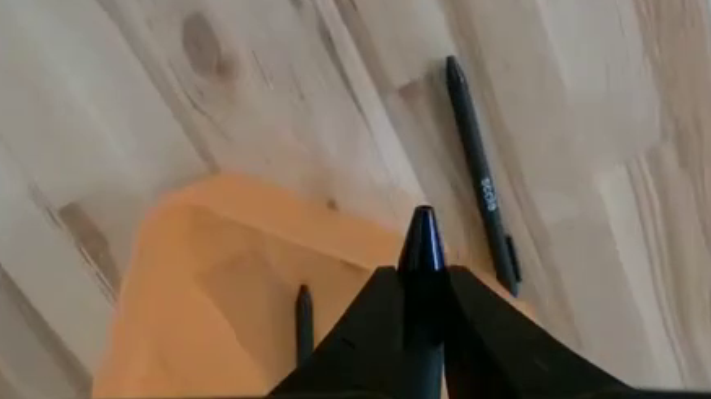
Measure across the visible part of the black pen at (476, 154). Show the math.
True size ≈ 13.7 cm
Endpoints: (450, 55), (513, 293)
Size in the image = √((513 − 450)² + (293 − 55)²) = 246 px
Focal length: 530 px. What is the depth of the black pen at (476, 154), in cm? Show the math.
Depth = focal length × true size / size in the image = 530 × 13.7 / 246 = 29.5 cm
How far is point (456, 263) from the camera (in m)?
0.30
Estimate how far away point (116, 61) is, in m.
0.25
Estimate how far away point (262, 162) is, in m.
0.27
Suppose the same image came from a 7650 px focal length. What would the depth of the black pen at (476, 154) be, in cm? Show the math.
Depth = focal length × true size / size in the image = 7650 × 13.7 / 246 = 426.0 cm
